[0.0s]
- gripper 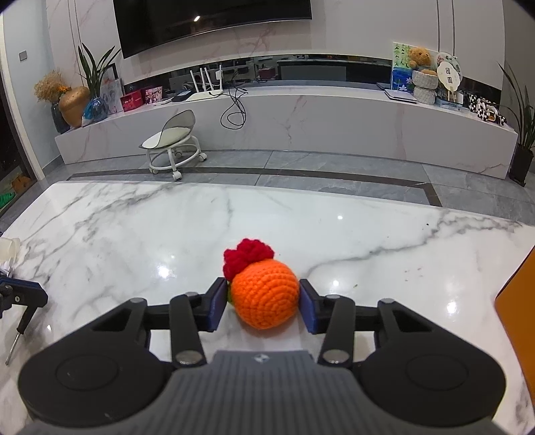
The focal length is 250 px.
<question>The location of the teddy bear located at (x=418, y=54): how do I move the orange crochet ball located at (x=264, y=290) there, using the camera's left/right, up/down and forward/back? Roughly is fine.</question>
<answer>Right: 786 millimetres; up: 894 millimetres; forward: 743 millimetres</answer>
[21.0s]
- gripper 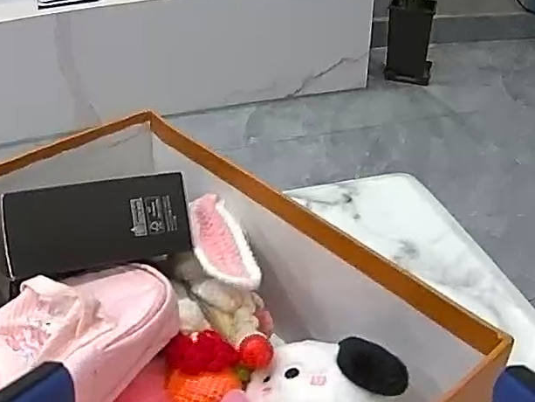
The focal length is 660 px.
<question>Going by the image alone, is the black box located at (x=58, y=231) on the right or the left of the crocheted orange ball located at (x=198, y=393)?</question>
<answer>Left</answer>
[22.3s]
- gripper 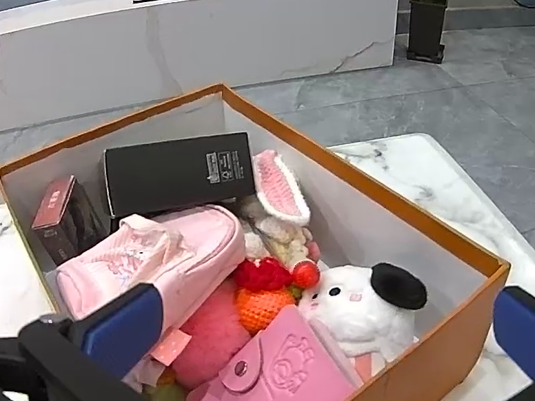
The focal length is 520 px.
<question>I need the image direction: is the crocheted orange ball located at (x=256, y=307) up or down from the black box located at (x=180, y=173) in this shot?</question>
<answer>Down</answer>
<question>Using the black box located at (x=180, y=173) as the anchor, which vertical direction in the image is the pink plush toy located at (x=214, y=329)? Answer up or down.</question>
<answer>Down</answer>
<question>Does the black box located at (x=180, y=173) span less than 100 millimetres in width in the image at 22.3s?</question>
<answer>Yes</answer>
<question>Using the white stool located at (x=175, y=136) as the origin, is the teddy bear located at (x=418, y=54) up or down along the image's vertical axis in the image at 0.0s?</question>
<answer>Up</answer>
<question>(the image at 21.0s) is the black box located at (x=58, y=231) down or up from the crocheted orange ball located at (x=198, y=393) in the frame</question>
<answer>Up</answer>
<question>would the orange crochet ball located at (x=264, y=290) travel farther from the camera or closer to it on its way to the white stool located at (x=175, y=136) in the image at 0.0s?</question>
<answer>Farther</answer>
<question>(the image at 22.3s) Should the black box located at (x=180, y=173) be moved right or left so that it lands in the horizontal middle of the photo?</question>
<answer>Right</answer>
